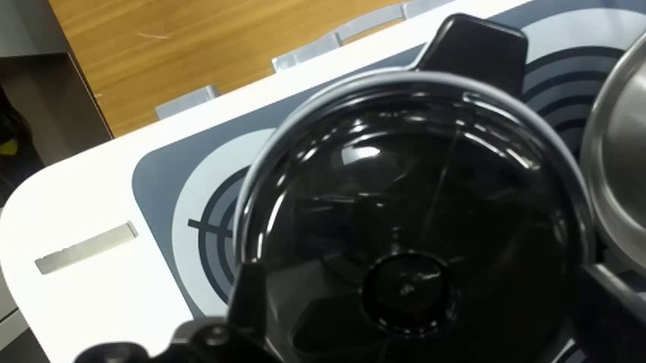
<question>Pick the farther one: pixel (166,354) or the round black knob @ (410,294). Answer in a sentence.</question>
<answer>The more distant is the round black knob @ (410,294).</answer>
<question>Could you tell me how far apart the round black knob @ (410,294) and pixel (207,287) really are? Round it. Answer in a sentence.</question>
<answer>That's roughly 14 cm.</answer>
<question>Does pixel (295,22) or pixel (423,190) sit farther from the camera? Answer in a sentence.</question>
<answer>It's pixel (295,22).</answer>
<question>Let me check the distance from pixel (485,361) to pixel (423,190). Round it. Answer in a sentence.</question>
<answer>That's roughly 6 cm.</answer>
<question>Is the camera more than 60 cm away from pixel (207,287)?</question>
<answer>No.</answer>
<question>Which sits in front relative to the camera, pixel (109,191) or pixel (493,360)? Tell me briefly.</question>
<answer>Pixel (493,360).</answer>
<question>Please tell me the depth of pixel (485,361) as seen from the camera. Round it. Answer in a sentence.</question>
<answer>I'd say 17 cm.</answer>
